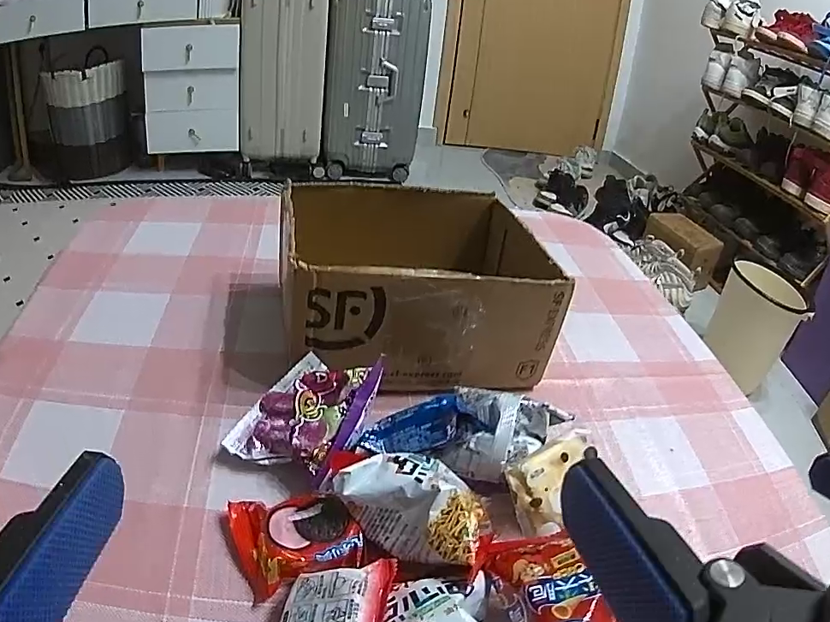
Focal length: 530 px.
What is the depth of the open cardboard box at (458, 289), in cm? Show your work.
True size ≈ 25.3 cm
Edge pixels: (281, 289), (576, 289)
Size in the image = 576 - 281 = 295 px
Distance = focal length · true size / size in the image = 530 · 25.3 / 295 = 45.5 cm
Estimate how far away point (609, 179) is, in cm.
228.5
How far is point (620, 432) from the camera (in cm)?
44.1
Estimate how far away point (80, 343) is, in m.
0.491
